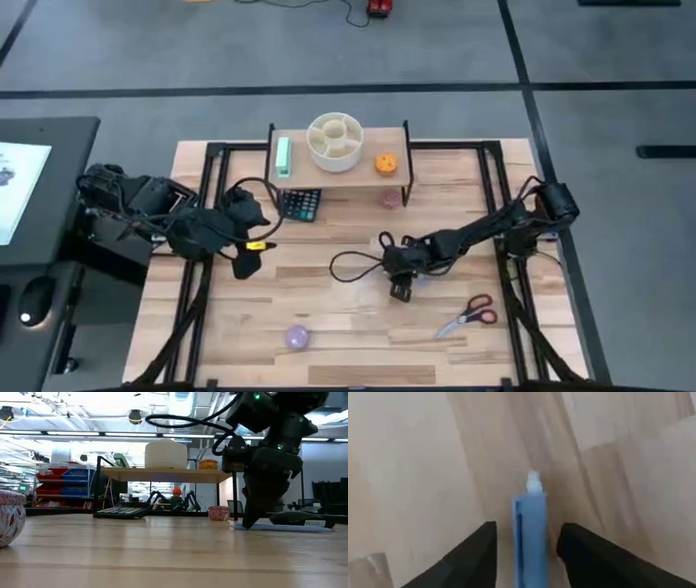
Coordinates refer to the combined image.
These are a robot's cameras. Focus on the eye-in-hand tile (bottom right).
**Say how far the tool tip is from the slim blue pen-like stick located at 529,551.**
0.007 m.

